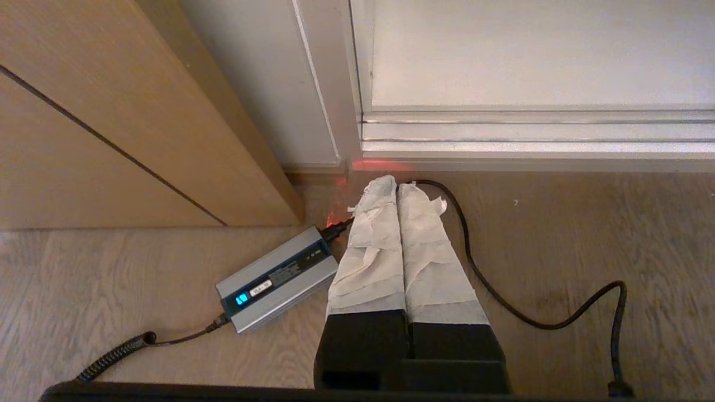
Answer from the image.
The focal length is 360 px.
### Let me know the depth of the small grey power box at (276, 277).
0.67 metres

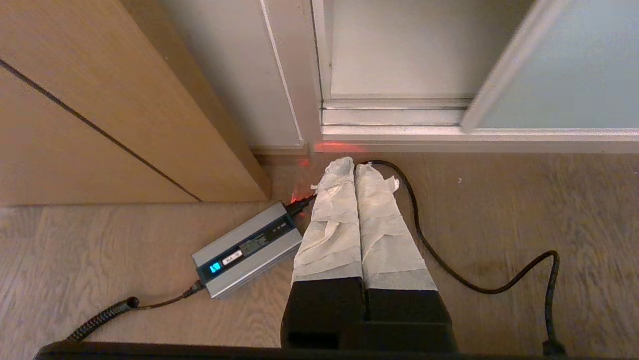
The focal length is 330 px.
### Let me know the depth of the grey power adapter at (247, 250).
0.67 metres

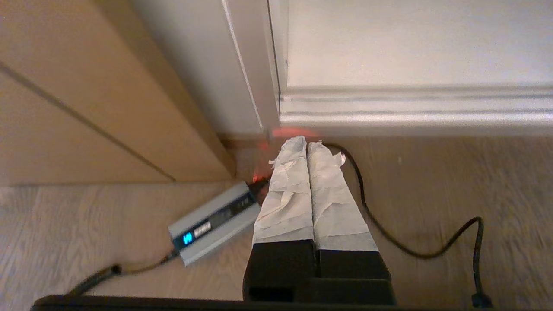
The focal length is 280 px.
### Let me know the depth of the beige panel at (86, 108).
0.41 metres

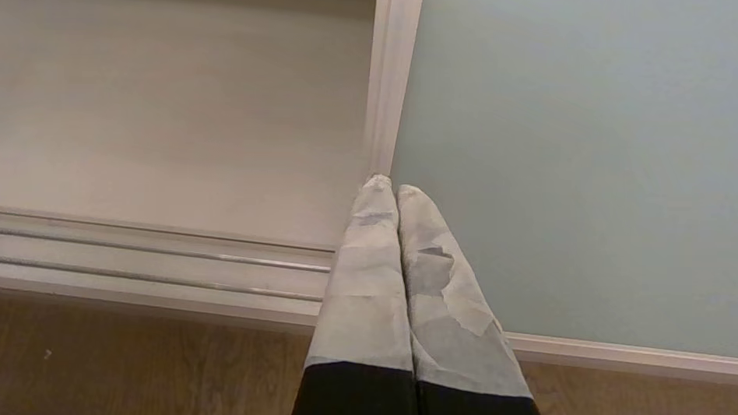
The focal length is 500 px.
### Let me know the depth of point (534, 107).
0.27 metres

